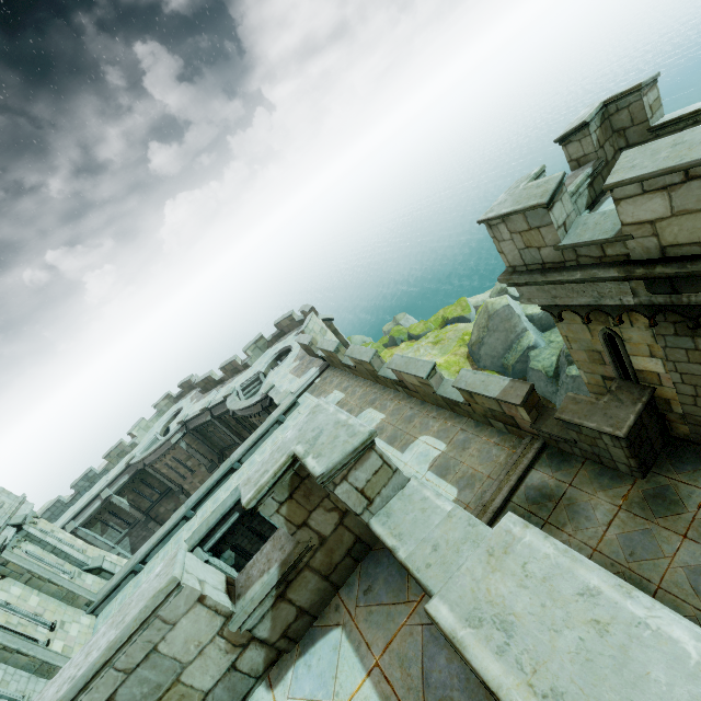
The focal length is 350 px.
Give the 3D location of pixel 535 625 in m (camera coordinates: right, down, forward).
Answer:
(0.76, 1.13, 1.44)

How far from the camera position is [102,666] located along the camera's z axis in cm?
302

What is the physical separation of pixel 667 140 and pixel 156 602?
7.41 meters

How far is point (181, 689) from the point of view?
335 centimetres

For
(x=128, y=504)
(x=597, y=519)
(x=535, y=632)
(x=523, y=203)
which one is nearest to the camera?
(x=535, y=632)

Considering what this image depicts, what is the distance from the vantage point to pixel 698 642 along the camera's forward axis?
3.92 ft

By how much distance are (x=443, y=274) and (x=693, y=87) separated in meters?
63.0

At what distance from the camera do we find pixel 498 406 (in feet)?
30.7

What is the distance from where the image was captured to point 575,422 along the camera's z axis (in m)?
7.23

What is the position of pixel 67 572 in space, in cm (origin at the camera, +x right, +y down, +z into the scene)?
(-1425, 1116, 1764)

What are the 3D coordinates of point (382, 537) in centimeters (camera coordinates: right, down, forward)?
(29, 166, 312)

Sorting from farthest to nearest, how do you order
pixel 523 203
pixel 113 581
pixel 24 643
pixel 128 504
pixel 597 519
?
pixel 128 504, pixel 113 581, pixel 24 643, pixel 597 519, pixel 523 203

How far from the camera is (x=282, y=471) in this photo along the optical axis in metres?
3.50

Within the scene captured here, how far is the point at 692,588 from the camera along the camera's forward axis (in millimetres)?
5617

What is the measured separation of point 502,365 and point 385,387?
14894 millimetres

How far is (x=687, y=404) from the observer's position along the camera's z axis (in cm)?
650

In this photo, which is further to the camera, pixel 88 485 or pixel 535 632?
pixel 88 485

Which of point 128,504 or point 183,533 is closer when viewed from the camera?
point 183,533

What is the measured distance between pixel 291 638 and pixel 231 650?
0.62 metres

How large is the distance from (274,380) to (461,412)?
16084mm

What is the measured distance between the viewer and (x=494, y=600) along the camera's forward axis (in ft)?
5.20

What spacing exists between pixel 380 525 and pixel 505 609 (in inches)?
71.6
